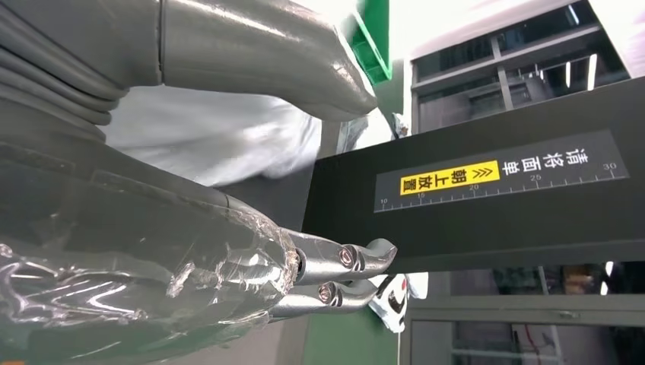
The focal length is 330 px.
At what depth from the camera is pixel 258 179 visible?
289 mm

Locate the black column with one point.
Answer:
(532, 206)

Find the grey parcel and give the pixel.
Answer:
(213,137)

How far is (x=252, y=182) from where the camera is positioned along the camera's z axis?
0.924 feet

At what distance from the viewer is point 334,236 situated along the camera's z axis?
0.301 meters
